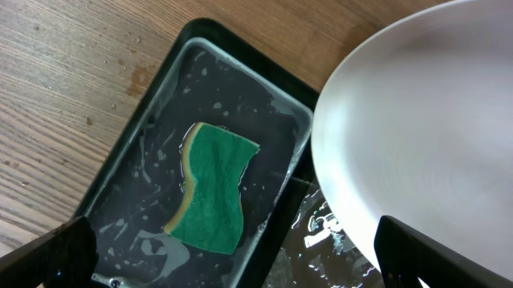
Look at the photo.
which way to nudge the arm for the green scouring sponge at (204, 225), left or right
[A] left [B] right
A

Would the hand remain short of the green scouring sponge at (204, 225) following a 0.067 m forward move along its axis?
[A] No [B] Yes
B

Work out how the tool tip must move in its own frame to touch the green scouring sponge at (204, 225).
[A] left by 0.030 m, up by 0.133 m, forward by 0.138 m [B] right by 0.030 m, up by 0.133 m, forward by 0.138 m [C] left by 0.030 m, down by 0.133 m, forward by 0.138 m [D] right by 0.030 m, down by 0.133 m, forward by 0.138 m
C

